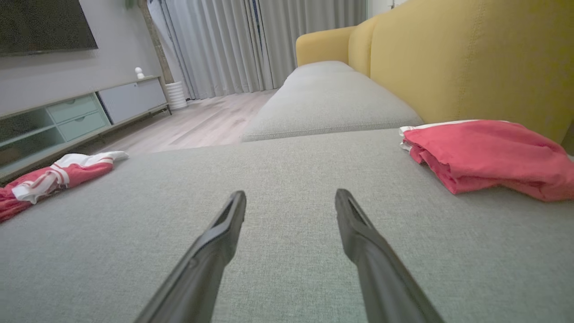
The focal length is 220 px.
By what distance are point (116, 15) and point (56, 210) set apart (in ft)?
11.31

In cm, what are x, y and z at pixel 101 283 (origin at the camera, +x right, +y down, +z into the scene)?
(-18.4, 10.3, 21.1)

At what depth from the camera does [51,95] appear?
1.91 metres

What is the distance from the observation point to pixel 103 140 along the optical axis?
7.256 feet

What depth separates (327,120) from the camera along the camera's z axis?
2.101 ft

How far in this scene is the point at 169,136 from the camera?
2.09 meters

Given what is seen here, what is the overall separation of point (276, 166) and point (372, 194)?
150mm

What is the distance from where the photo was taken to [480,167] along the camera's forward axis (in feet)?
0.72

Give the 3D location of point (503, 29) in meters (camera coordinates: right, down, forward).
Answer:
(0.445, -0.308, 0.424)

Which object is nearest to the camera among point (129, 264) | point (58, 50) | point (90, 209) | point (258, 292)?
point (258, 292)

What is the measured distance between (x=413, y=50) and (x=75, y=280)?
0.98m

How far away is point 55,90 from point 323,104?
8.619ft

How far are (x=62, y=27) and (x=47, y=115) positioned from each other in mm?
976

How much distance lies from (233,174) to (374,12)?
122.93 inches

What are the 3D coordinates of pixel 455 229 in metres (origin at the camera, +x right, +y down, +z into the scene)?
(0.158, 0.047, 0.203)

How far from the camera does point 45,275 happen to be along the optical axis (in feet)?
0.76

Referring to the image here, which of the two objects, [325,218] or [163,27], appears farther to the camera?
[163,27]

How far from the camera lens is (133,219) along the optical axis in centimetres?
28.4

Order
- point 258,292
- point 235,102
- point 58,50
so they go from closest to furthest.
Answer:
point 258,292 → point 58,50 → point 235,102

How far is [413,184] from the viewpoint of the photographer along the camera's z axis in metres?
0.26

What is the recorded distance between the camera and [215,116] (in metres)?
2.48

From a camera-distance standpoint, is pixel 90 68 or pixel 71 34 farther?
pixel 90 68
